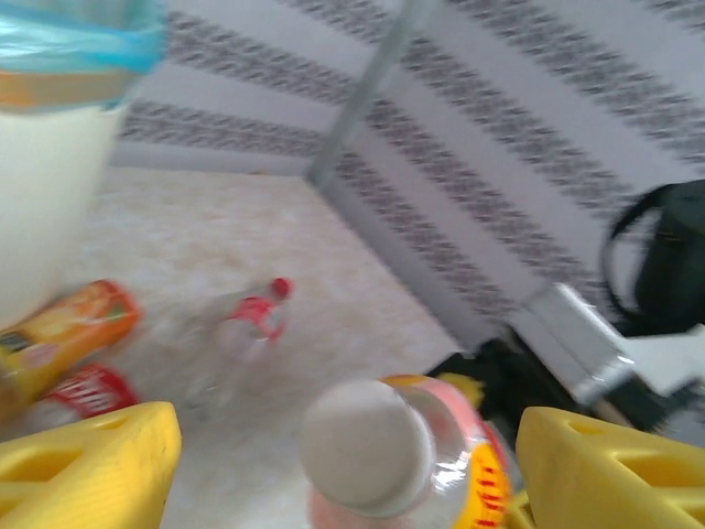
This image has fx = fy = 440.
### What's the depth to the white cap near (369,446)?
9.9 centimetres

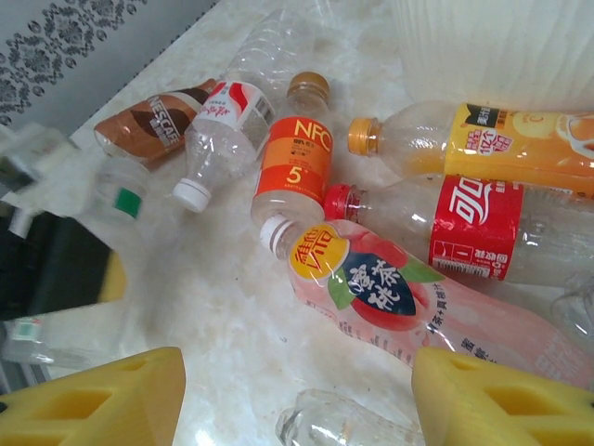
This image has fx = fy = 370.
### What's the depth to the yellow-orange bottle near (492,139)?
23.5 centimetres

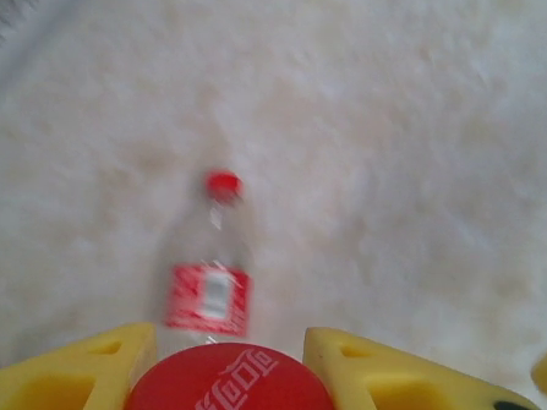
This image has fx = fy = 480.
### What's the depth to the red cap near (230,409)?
7.0 centimetres

